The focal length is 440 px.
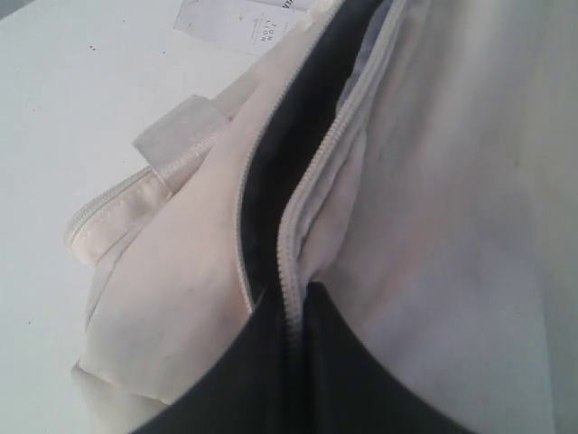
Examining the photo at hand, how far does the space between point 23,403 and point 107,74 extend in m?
0.255

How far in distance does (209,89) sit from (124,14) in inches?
4.45

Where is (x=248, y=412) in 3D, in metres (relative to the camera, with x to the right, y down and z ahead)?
(-0.005, 0.031, 0.063)

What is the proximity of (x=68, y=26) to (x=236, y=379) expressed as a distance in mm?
415

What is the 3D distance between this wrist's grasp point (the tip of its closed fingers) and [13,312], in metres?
0.280

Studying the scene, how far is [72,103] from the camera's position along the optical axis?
14.55 inches

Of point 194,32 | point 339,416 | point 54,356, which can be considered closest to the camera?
point 339,416

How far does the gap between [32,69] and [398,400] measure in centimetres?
41.6

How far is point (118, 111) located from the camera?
367 mm

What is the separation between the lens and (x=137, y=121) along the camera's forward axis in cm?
36.3

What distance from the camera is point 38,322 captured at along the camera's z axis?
12.32 inches

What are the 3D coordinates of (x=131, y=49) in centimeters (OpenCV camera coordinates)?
(-13.6, -12.8, 38.9)

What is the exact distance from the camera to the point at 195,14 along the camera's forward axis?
40.4 cm

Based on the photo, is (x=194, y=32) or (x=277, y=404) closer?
(x=277, y=404)

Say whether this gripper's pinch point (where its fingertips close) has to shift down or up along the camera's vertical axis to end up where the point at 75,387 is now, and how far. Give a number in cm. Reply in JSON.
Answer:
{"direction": "down", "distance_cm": 9.5}

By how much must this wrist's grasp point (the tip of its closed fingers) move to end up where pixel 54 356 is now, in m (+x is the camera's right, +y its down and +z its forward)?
(-0.160, 0.076, 0.186)

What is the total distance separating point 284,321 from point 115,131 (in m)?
0.309

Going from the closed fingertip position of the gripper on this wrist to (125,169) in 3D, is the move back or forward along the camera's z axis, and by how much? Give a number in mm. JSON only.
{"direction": "forward", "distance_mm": 229}

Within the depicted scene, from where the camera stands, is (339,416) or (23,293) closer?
(339,416)

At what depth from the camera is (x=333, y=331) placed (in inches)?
3.53

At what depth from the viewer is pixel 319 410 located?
0.066 meters

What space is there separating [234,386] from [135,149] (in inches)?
12.33

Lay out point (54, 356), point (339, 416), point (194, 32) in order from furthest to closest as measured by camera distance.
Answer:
point (194, 32)
point (54, 356)
point (339, 416)

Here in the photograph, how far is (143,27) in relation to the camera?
0.397 meters

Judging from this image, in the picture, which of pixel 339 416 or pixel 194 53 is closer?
pixel 339 416

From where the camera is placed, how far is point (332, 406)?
6.5cm

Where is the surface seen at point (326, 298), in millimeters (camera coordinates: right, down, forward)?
(9, 24, 104)
